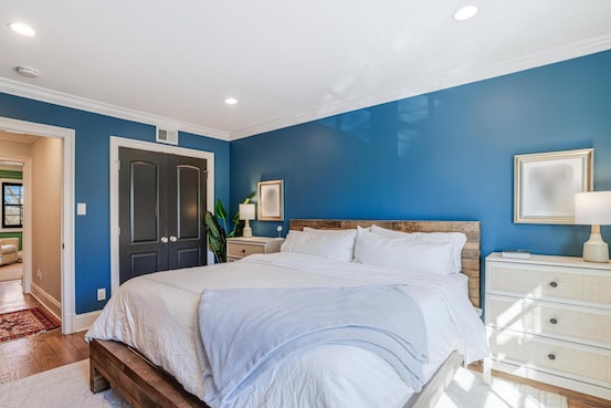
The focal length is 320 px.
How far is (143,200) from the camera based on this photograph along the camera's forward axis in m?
4.05

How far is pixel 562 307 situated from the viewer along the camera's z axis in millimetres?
2156

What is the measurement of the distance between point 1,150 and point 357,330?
19.2 feet

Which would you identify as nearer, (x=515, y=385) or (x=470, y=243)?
(x=515, y=385)

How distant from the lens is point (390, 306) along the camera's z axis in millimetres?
1600

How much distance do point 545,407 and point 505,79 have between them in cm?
247

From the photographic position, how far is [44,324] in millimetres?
3622

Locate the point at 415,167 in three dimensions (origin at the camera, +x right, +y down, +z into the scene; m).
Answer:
(1.09, -0.36, 3.22)

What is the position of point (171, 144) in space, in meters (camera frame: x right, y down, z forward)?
(-1.82, -0.80, 4.34)

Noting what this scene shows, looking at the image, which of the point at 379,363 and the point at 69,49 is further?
the point at 69,49

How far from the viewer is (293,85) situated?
323cm

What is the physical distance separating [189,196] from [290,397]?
3.83 m

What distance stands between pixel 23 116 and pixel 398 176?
3.77m

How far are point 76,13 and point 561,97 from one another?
346 cm

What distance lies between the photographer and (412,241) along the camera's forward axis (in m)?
2.75

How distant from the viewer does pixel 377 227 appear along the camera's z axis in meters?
3.22

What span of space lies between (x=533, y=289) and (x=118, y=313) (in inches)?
114

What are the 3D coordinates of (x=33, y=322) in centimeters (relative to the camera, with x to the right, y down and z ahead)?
(-323, 141, 369)

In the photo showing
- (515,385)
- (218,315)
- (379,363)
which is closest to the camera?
(379,363)

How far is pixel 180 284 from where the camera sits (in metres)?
2.05

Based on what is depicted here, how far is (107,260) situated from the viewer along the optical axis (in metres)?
3.70

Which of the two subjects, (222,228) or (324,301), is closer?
(324,301)

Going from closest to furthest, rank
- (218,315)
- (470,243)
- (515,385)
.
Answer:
(218,315)
(515,385)
(470,243)
